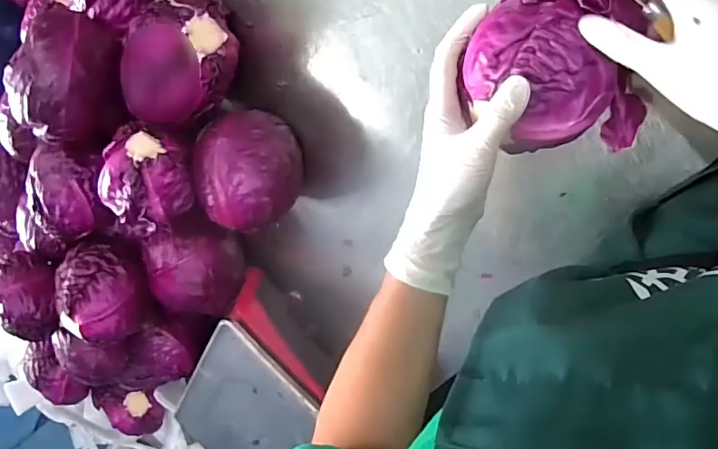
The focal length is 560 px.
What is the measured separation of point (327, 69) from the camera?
51.3cm

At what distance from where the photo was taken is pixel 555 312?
243 millimetres

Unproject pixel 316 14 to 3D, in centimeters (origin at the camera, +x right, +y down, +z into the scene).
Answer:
(-4.6, -19.2, 49.4)

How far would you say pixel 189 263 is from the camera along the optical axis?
0.560 meters

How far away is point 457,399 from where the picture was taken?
0.243 meters

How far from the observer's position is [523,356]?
0.767ft

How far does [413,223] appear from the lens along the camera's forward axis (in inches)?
14.53

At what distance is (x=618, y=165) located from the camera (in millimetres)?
404

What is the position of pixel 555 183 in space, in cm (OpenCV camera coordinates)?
(16.3, -3.4, 44.2)

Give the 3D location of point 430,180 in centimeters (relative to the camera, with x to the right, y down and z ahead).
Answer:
(4.6, -2.8, 35.8)

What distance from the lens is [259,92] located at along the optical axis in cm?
56.6

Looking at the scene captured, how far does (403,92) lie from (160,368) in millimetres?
455

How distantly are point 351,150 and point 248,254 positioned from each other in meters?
0.206

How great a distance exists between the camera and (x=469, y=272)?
520mm
